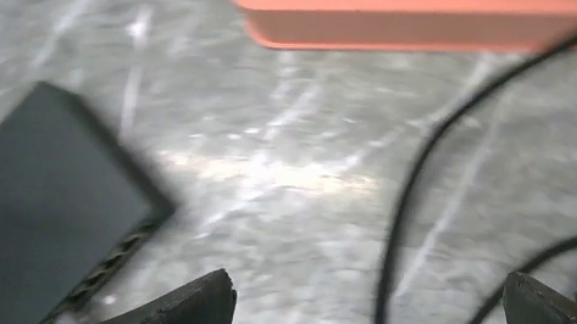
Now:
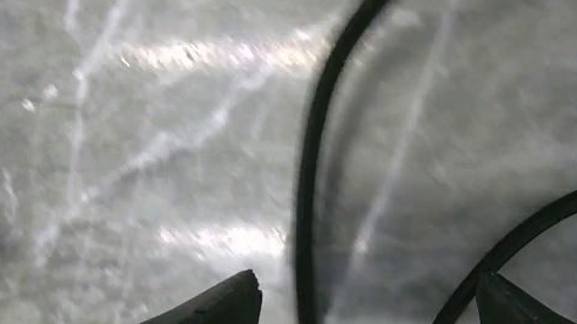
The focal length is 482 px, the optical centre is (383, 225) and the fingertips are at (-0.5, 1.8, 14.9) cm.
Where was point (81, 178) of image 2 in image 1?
[253, 183]
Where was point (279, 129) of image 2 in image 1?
[389, 170]
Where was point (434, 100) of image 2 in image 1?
[482, 167]
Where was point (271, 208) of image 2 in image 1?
[373, 217]
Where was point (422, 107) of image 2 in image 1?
[475, 170]
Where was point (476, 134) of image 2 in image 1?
[503, 190]
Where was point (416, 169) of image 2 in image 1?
[466, 205]
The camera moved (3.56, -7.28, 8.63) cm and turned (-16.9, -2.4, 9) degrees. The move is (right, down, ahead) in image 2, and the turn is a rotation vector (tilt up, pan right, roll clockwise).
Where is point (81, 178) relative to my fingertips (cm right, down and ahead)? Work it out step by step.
Same point in image 1: (253, 183)
Lens distortion: small
With the camera's turn undone = (253, 183) rotated by (16.9, 2.4, -9) degrees = (250, 55)
Disparity in x = 250 − 81 = 169 px
Pixels from centre = 250 − 383 = -133 px
Depth = (focal length × move right − pixels from centre × move ahead) ÷ disparity = (482 × 3.56 − (-133) × 8.63) ÷ 169 = (1715.92 − (-1147.79)) ÷ 169 = 2863.71 ÷ 169 = 16.9 cm
Right of the camera ≈ -10.7 cm
Down from the camera ≈ -1.7 cm
From the fingertips = (right, down, depth) − fingertips = (-10.7, -1.7, 16.9) − (-0.5, 1.8, 14.9) = (-10.2, -3.5, 2.0) cm
If I closed now, would that point be between the fingertips? no
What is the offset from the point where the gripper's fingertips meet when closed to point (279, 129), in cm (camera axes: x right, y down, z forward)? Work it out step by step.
Same point in image 1: (389, 170)
Lens distortion: small
With the camera's turn undone = (389, 170) rotated by (16.9, 2.4, -9) degrees = (389, 15)
Disparity in y = 15 − 129 = -114 px
Pixels from centre = 15 − 225 = -210 px
Depth = (focal length × move down − pixels from centre × move ahead) ÷ disparity = (482 × (-7.28) − (-210) × 8.63) ÷ (-114) = (-3508.96 − (-1812.3)) ÷ (-114) = -1696.66 ÷ (-114) = 14.9 cm
Right of the camera = (x − centre x) × depth ÷ focal length = (279 − 383) × 14.9 ÷ 482 = -3.2 cm
Down from the camera = (y − centre y) × depth ÷ focal length = (129 − 225) × 14.9 ÷ 482 = -3.0 cm
From the fingertips = (right, down, depth) − fingertips = (-3.2, -3.0, 14.9) − (-0.5, 1.8, 14.9) = (-2.7, -4.8, 0.0) cm
If I closed now, would that point be between the fingertips? no
